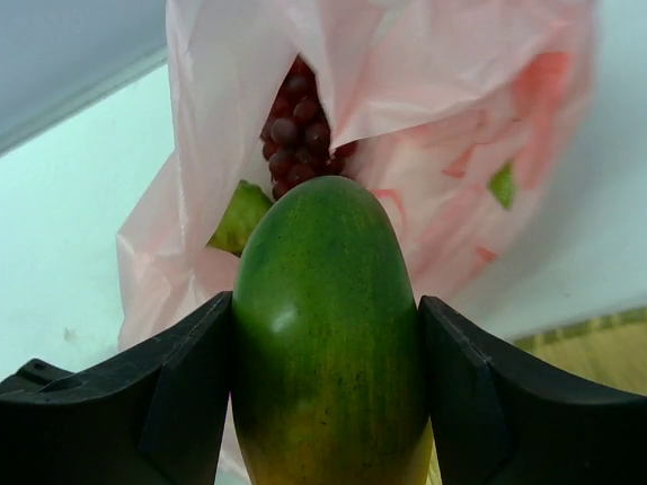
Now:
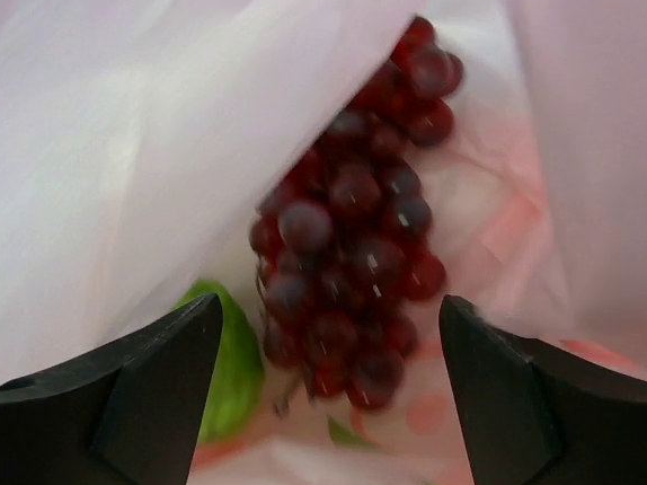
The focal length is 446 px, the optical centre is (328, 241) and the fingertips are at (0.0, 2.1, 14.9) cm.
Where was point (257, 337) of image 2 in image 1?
[268, 196]
